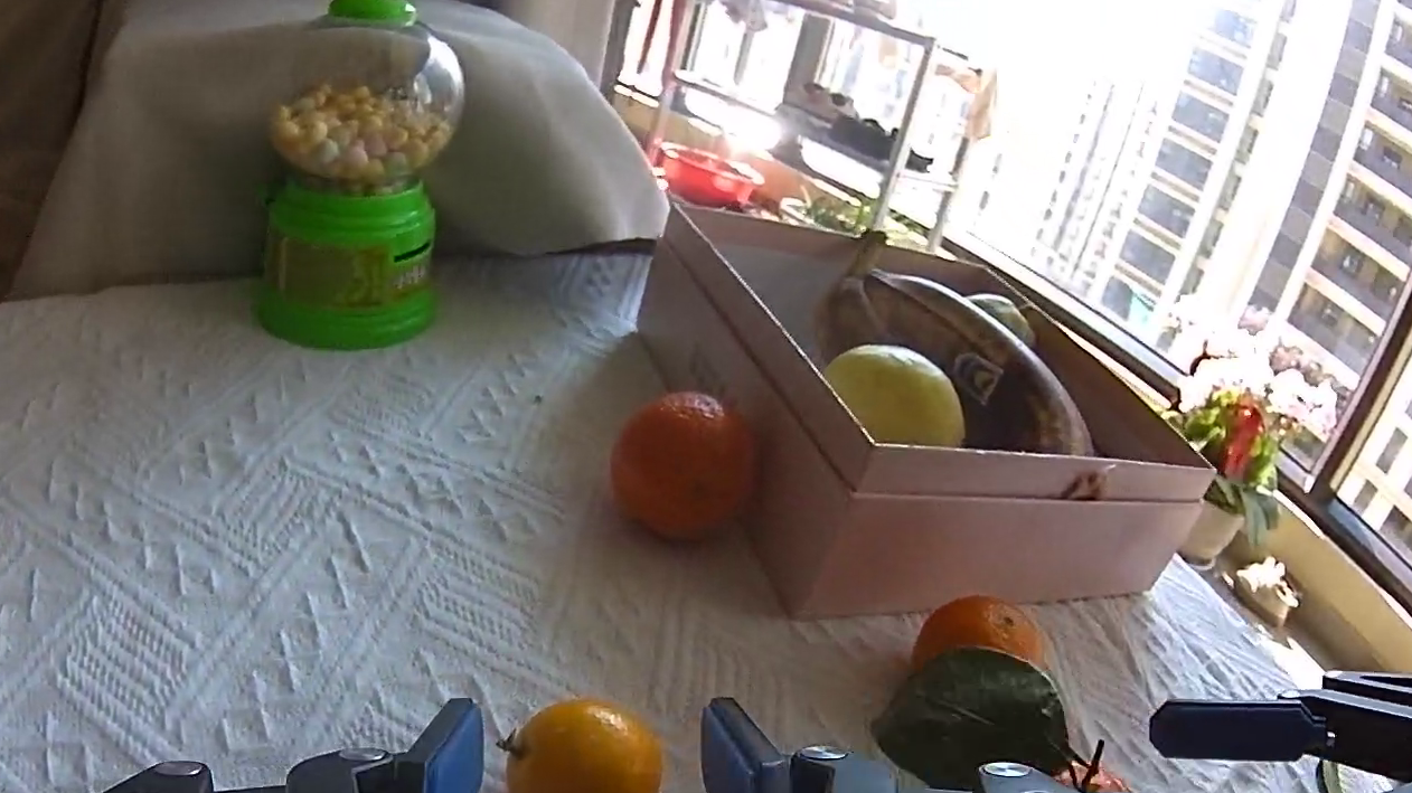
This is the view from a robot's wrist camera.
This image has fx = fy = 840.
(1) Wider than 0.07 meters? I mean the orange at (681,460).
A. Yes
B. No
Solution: B
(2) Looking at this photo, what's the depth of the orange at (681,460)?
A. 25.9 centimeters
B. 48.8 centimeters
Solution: A
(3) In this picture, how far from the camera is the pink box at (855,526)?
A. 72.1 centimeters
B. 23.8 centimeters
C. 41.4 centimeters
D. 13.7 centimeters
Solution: B
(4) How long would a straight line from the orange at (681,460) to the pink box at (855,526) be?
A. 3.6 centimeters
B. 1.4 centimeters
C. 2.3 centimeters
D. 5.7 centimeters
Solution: D
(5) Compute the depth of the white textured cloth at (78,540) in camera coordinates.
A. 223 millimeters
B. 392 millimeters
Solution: A
